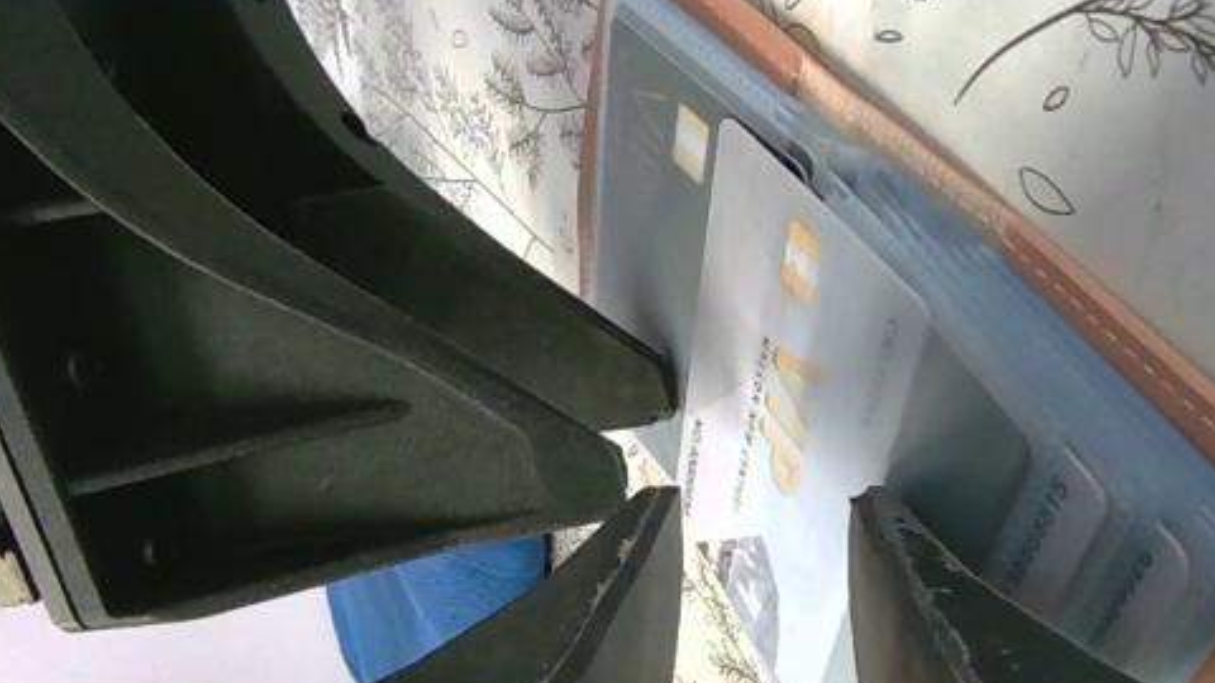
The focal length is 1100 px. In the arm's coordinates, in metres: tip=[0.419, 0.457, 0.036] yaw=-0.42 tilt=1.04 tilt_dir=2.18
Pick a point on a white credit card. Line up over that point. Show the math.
White credit card: pixel (816, 325)
Where the gripper would land: (858, 470)
Error right in the picture ≈ -0.011 m
Error up in the picture ≈ 0.019 m
Picture right, in the arm's axes = (cos(yaw), sin(yaw)) = (cos(-0.42), sin(-0.42)) = (0.913, -0.408)
Picture up, in the arm's axes = (-sin(yaw), cos(yaw)) = (0.408, 0.913)
Move = error right · picture right + error up · picture up = -0.011 · (0.913, -0.408) + 0.019 · (0.408, 0.913) = (-0.002, 0.022) m
Target = tip + move = (0.419, 0.457) + (-0.002, 0.022) = (0.417, 0.479) m
Length of the move = √((-0.002)² + 0.022²) = 0.022 m
Already lined up (within 0.02 m)? 0.022 ≥ 0.02, so no
